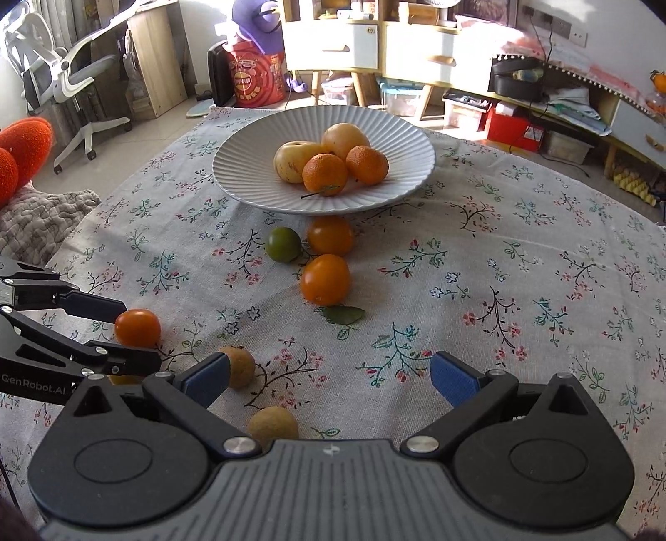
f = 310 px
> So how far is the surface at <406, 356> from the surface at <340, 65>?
117.0 centimeters
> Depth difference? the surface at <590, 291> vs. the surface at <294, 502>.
15.8 centimeters
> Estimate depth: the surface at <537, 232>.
24.2 centimeters
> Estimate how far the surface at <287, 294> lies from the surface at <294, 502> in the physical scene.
18.0 centimeters
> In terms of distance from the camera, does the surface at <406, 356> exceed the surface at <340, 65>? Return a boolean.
false
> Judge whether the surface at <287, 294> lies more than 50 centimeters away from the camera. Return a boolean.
false
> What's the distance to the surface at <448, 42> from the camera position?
75.4 centimeters
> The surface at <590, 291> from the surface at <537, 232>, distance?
7.7 centimeters
